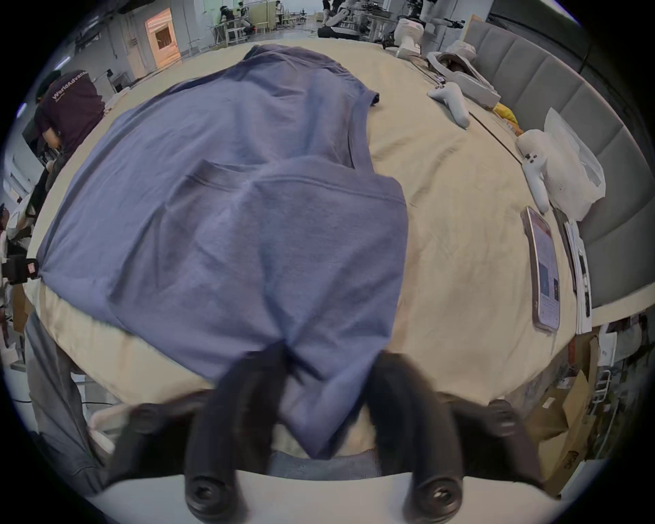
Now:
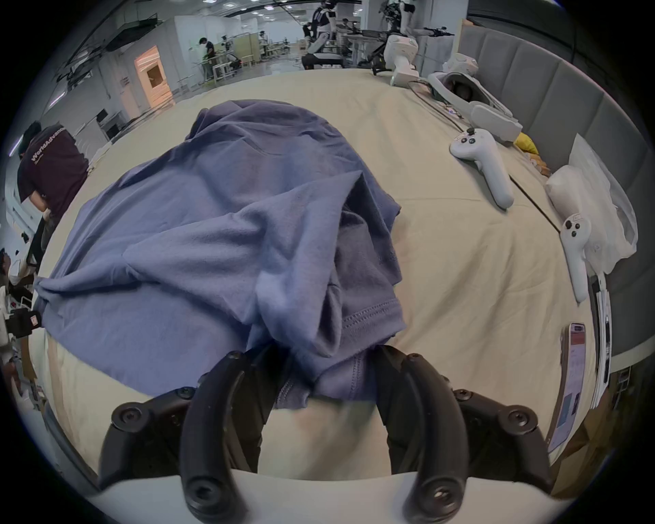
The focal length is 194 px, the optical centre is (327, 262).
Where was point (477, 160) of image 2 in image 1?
[444, 98]
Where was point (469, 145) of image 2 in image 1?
[439, 89]
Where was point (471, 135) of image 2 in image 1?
[442, 84]
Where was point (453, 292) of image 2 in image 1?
[411, 136]
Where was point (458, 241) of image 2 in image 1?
[417, 122]
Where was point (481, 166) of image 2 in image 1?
[447, 101]
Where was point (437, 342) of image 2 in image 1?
[399, 149]
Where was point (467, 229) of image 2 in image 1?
[425, 121]
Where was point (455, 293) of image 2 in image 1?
[412, 137]
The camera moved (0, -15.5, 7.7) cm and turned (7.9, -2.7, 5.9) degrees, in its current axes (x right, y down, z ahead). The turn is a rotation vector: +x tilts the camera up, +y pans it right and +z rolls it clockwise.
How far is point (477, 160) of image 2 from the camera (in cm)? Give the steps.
In image 1: (444, 98)
Lens distortion: too large to triangulate
Estimated depth: about 18.1 cm
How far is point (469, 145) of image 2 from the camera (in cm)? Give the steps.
In image 1: (439, 89)
Lens distortion: too large to triangulate
Estimated depth: about 18.2 cm
